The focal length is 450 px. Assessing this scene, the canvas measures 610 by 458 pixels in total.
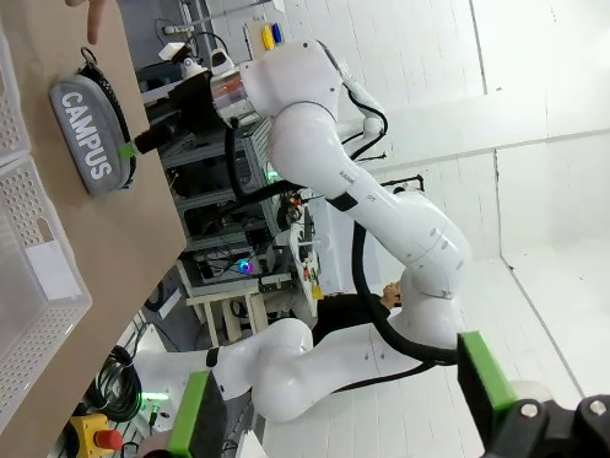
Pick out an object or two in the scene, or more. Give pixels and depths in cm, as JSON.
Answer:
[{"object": "basket", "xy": [48, 324], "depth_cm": 49.3}, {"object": "pouch", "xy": [90, 138], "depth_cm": 64.0}]

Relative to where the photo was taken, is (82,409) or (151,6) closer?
(82,409)

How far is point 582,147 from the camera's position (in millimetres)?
3025

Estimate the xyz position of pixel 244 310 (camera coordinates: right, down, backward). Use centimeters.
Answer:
(-39.9, 53.5, -289.3)

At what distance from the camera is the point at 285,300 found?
2.872m

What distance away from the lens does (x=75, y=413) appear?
26.46 inches

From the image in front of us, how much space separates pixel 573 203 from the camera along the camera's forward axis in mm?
3195

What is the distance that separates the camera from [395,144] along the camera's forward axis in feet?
10.918

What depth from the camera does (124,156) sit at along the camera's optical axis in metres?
0.662

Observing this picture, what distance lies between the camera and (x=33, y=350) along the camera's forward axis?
441mm

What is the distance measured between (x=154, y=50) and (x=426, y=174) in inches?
86.42

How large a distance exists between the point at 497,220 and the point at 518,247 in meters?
0.315

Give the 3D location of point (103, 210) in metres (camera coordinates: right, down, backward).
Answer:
(-0.354, -0.033, -0.728)

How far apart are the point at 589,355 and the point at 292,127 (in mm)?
2435

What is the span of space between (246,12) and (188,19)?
1.511 feet

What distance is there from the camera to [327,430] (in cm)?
239.4

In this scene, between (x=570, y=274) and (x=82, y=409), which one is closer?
(x=82, y=409)
